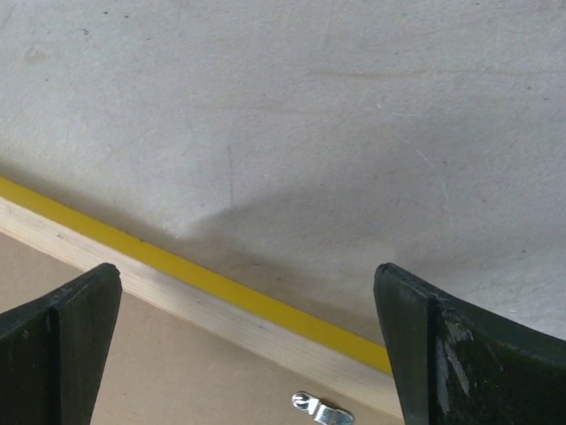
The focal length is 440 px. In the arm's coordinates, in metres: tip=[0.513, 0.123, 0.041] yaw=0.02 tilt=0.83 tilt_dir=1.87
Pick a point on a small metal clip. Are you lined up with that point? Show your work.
Small metal clip: pixel (327, 415)
Going straight down, the gripper lands at: (264, 260)
Offset right in the image ≈ 0.025 m
Offset up in the image ≈ -0.060 m
Image right, in the arm's axes = (cos(yaw), sin(yaw)) = (cos(0.02), sin(0.02)) = (1.000, 0.020)
Image up, in the arm's axes = (-sin(yaw), cos(yaw)) = (-0.020, 1.000)
Move = offset right × image right + offset up × image up = 0.025 × (1.000, 0.020) + (-0.060) × (-0.020, 1.000) = (0.026, -0.059) m
New position = tip + move = (0.513, 0.123) + (0.026, -0.059) = (0.539, 0.064) m
Distance to move = √(0.026² + (-0.059)²) = 0.064 m
Lined up (within 0.02 m)? 0.064 ≥ 0.02, so no
